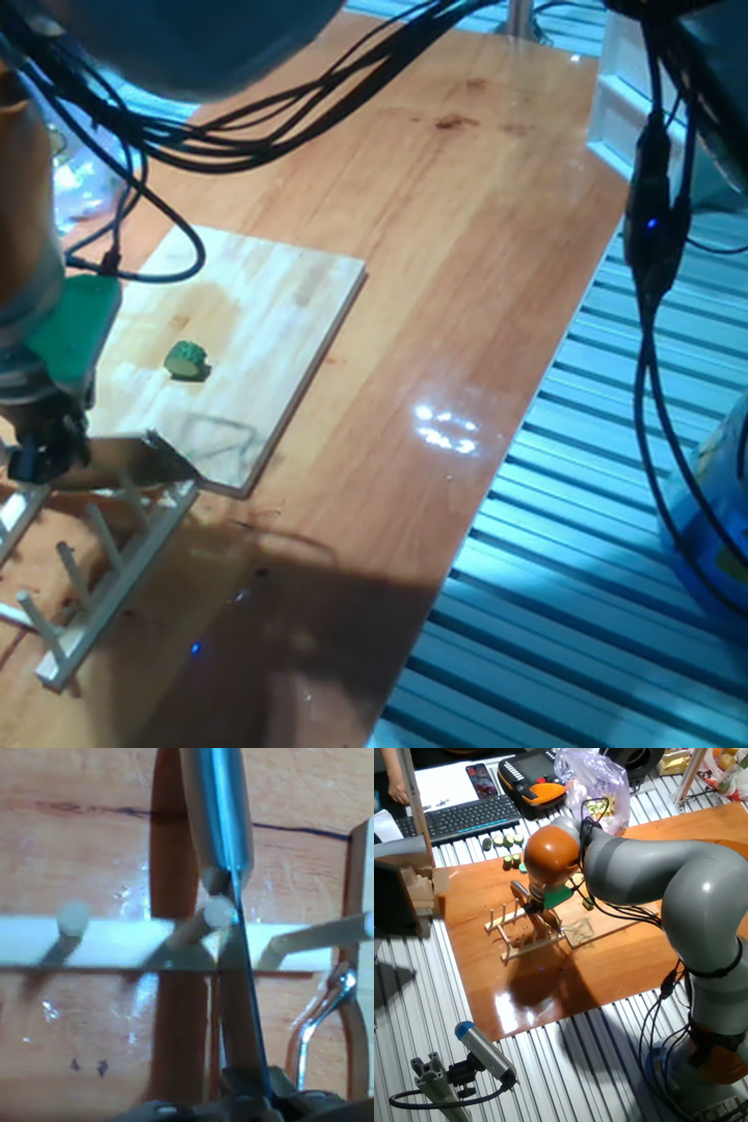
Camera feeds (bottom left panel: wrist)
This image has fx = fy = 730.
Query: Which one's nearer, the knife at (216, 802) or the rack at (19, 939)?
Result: The nearer one is the knife.
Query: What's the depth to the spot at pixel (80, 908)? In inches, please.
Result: I'd estimate 10.9 inches.
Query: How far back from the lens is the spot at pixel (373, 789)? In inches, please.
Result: The depth is 13.1 inches.
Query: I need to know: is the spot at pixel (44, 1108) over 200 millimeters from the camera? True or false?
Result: true
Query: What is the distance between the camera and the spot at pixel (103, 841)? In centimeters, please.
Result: It's roughly 31.0 centimeters from the lens.
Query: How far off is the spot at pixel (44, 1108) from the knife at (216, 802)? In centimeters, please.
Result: Looks like 14.7 centimeters.
